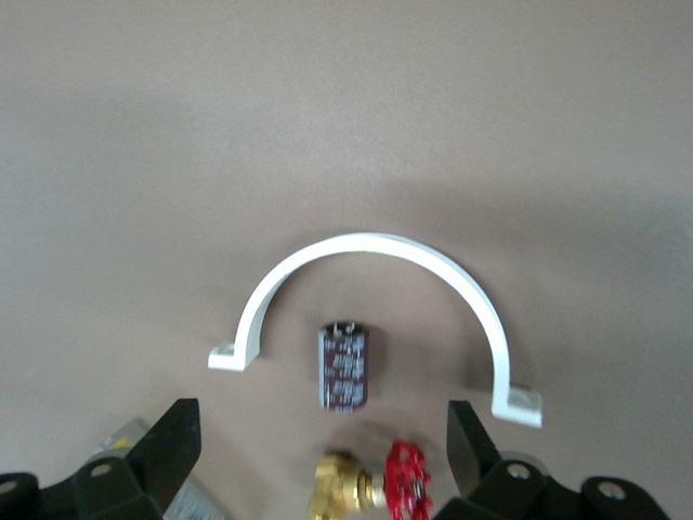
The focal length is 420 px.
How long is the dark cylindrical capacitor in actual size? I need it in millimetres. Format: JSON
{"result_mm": 53}

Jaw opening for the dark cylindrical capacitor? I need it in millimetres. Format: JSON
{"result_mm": 27}

